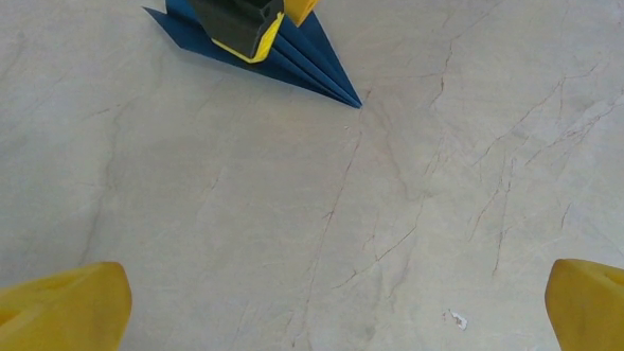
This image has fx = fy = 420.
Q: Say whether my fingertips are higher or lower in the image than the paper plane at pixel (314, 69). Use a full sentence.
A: The fingertips are lower in the image.
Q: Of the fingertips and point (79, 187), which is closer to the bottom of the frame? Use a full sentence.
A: The fingertips are closer to the bottom edge than point (79, 187).
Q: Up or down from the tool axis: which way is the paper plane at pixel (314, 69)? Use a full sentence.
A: In the gripper's frame, the vertical direction toward the paper plane at pixel (314, 69) is down.
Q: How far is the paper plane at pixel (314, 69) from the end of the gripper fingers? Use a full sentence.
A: From the fingertips, the distance to the paper plane at pixel (314, 69) comes to 0.226 m.
